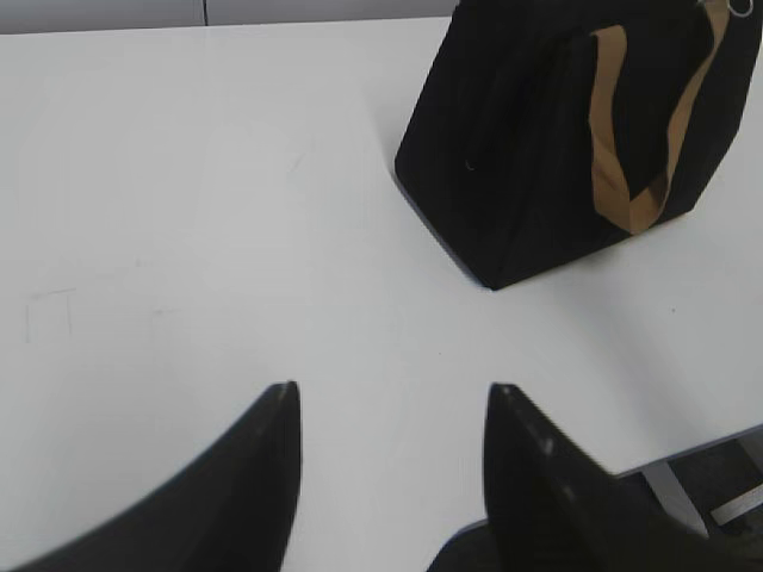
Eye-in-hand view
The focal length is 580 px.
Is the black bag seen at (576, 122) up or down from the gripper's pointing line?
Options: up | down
up
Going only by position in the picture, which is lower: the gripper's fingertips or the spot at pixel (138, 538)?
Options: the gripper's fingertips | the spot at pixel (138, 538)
the spot at pixel (138, 538)
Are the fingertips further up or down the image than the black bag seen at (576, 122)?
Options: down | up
down
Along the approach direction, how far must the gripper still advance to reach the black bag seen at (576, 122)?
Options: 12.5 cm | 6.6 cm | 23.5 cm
23.5 cm
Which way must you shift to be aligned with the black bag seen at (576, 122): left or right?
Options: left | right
right
